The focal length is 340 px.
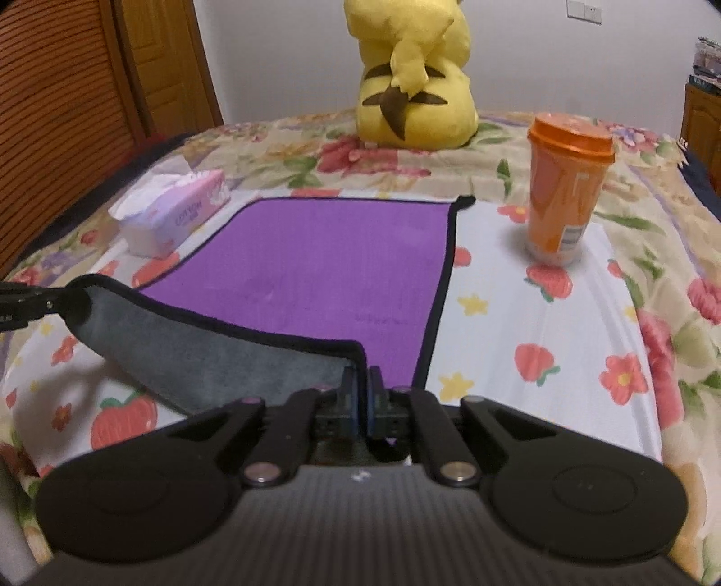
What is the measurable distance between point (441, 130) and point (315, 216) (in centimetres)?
30.9

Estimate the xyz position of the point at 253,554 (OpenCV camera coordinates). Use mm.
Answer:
(-15, 36, 35)

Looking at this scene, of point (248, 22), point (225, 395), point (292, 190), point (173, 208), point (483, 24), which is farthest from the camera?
point (248, 22)

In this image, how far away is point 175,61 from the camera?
121.2cm

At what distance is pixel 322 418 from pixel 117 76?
1072mm

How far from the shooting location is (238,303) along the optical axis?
11.37 inches

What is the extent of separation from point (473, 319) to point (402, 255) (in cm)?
9.6

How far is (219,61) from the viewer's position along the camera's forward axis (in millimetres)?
1420

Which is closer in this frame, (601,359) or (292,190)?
(601,359)

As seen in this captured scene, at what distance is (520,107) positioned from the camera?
1.222 metres

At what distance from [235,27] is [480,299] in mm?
1910

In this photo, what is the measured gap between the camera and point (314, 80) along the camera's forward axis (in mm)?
1418

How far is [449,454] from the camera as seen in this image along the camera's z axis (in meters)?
0.061

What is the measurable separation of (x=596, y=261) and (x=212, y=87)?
79.95 inches

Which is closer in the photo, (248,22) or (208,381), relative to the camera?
(208,381)

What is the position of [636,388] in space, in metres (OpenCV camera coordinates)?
(0.201, 0.068, 0.176)

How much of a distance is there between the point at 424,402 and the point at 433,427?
0.053 ft

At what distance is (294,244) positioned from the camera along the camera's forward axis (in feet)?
1.142

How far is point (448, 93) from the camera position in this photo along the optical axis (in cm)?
50.5

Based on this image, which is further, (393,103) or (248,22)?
(248,22)

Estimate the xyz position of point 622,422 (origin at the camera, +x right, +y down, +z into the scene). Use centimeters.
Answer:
(17.4, 8.5, 16.2)

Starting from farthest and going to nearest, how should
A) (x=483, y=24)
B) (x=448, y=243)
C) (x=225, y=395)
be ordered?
(x=483, y=24), (x=448, y=243), (x=225, y=395)

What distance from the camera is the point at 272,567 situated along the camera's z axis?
33 mm
